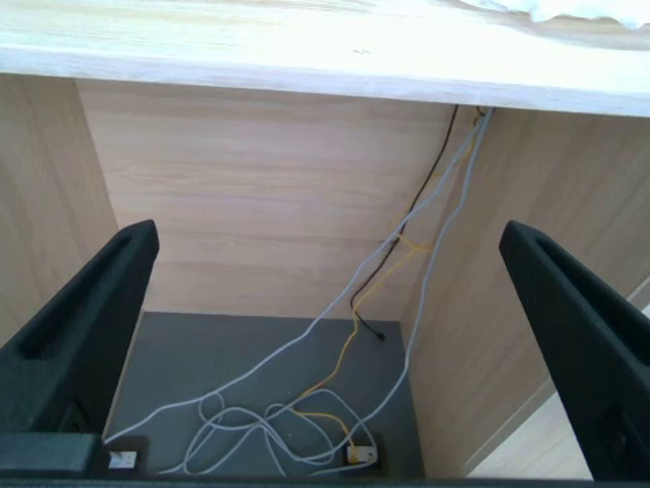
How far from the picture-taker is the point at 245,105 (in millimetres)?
847

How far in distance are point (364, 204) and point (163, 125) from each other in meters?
0.454

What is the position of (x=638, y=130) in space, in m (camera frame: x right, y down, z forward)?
(0.341, -0.123, 0.517)

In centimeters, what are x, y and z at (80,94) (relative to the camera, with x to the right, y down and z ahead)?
(-45.1, -27.6, 81.9)

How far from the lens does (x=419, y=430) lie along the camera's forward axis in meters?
1.134

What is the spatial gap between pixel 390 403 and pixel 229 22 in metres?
1.050

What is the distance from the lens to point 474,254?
0.882m

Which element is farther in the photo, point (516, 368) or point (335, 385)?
point (335, 385)

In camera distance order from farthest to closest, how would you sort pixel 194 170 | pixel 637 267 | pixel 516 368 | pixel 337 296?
pixel 337 296
pixel 194 170
pixel 516 368
pixel 637 267

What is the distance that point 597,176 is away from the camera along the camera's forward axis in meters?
0.573

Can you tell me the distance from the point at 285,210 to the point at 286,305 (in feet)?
1.150

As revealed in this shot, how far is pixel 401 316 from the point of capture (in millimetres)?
1316

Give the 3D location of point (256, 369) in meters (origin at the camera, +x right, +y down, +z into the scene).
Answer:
(-0.180, 0.331, 1.188)

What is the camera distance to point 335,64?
0.890ft

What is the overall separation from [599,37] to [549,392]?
0.468 meters

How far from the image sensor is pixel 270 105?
0.849 metres

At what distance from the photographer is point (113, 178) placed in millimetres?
953

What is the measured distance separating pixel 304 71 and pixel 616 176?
1.461 feet

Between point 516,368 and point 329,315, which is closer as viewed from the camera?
point 516,368

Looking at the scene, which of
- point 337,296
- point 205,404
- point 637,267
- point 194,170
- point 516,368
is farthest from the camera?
point 337,296

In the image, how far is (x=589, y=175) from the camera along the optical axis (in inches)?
23.13

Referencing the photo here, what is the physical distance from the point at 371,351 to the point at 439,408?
0.919 feet

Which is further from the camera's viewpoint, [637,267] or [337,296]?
[337,296]
